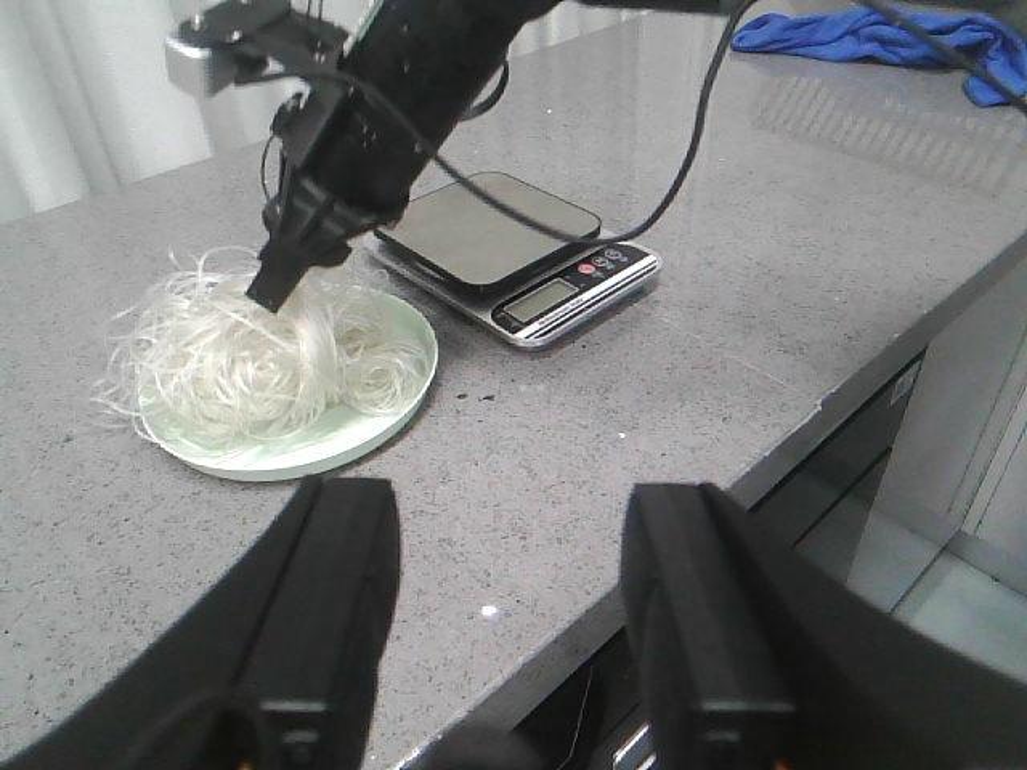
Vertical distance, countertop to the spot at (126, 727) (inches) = 10.4
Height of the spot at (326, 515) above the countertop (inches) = 9.9
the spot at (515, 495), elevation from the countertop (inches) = 0.0
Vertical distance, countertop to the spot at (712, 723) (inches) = 9.8
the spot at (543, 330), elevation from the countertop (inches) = 0.9
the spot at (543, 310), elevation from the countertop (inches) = 0.9
